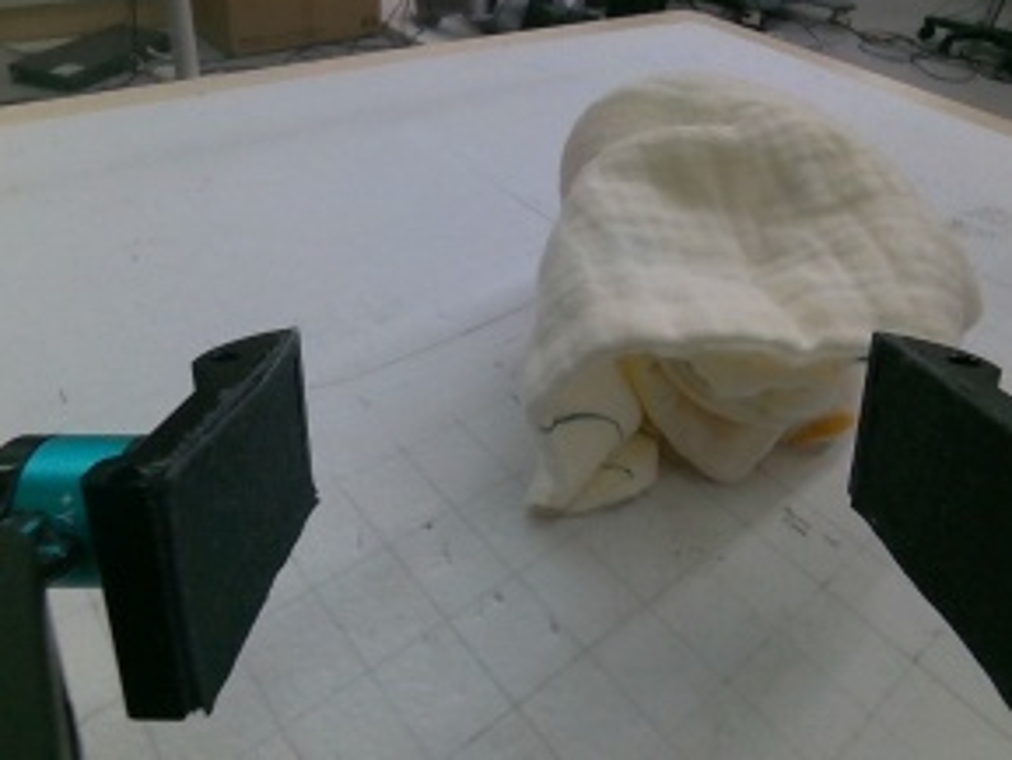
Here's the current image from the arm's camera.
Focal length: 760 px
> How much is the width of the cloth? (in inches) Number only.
3.5
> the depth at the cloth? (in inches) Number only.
6.6
